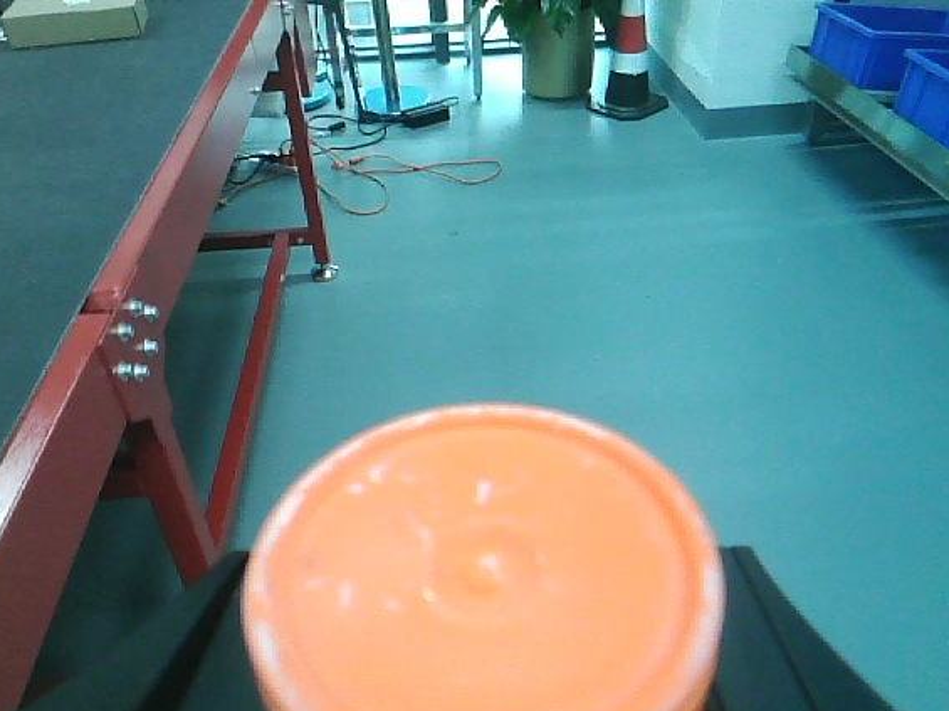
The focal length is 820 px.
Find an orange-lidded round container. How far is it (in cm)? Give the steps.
Position in the image: (482, 580)
Edges: (242, 605), (723, 605)
Apparent size = 723 - 242 = 481 px
True size ≈ 4.9 cm
Distance from the camera = focal length · true size / apparent size = 820 · 4.9 / 481 = 8.4 cm
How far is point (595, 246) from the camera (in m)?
2.244
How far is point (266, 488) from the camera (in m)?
1.598
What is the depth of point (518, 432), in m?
0.101
